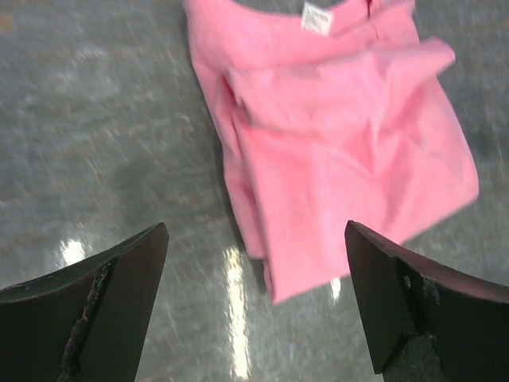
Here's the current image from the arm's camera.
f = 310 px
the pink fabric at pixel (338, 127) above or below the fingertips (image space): above
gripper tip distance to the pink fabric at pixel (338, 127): 0.131 m
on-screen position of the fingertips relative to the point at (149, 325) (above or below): above
